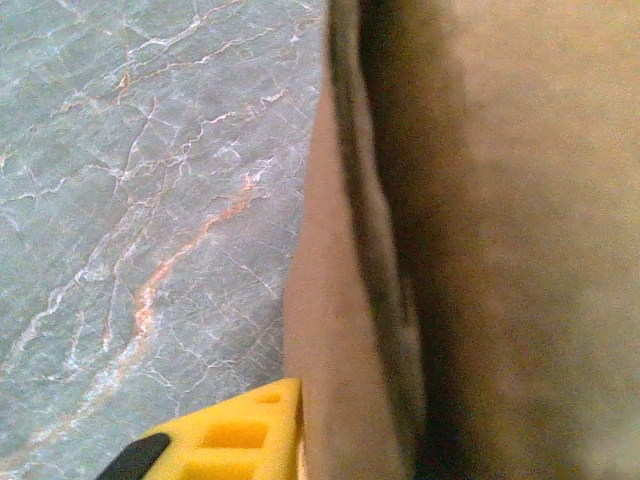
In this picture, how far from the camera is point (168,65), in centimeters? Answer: 20.6
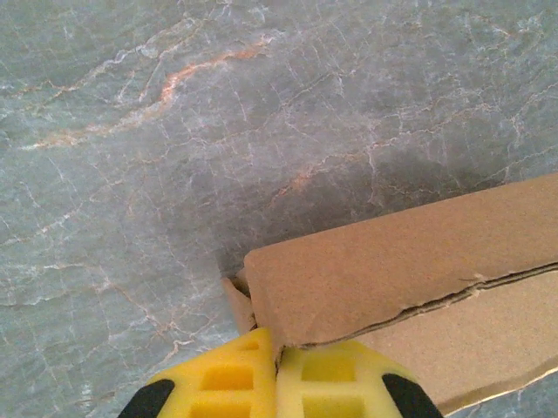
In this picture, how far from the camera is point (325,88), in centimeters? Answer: 26.0
